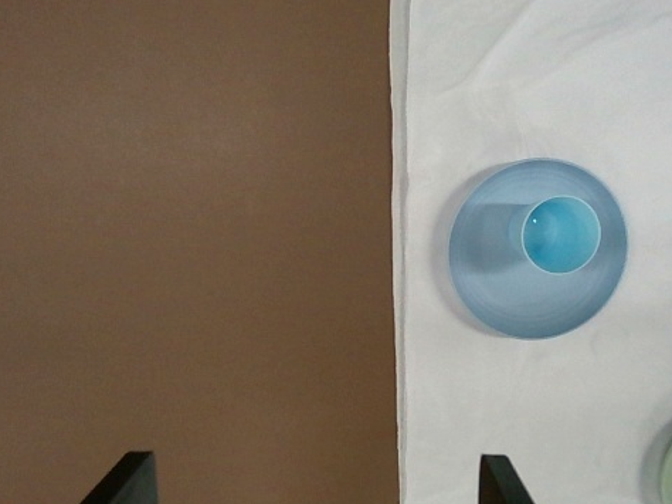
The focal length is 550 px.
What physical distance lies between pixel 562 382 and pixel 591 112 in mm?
306

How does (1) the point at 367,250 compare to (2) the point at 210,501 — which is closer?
(1) the point at 367,250

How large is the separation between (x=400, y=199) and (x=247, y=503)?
40.9cm

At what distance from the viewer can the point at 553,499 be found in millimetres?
647

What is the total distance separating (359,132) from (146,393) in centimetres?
38.9

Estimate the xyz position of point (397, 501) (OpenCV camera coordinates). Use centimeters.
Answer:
(7.6, 30.5, 65.4)

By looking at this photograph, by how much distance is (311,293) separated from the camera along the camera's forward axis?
0.626 m

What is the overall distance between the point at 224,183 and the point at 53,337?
0.270 m

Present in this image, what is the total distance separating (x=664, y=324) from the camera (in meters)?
0.618

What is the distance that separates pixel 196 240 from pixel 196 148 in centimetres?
10.1

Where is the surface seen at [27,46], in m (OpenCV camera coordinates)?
(-0.328, -0.219, 0.602)

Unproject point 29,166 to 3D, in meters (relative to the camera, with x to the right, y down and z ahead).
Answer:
(-0.338, -0.093, 0.618)

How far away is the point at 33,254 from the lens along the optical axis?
0.629 m

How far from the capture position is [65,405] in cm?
64.9

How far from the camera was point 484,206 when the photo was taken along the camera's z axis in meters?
0.602

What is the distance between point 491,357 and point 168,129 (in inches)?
17.46

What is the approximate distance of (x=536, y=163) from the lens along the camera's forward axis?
596mm

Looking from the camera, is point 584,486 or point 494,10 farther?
point 584,486

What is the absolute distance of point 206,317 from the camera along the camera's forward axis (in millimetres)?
633

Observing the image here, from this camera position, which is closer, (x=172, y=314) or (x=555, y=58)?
(x=555, y=58)

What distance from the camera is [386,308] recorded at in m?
0.626
